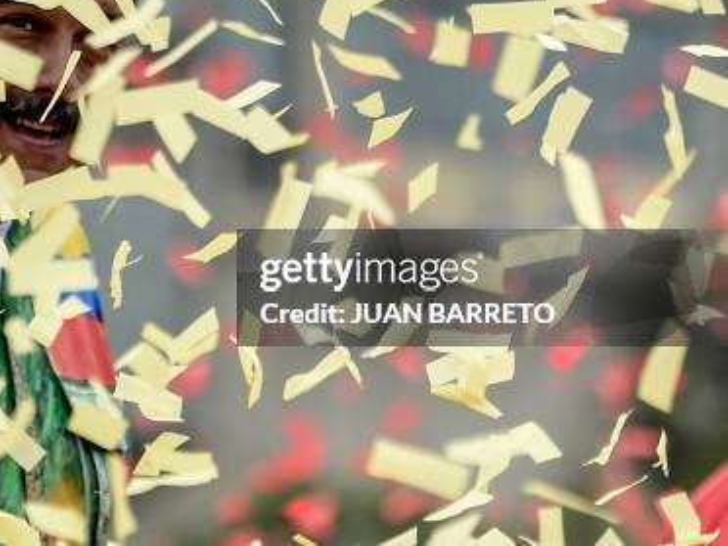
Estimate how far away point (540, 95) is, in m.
4.609
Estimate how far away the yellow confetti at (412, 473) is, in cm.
442.6
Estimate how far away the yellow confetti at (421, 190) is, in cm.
473.4
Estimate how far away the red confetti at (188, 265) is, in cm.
1237.5
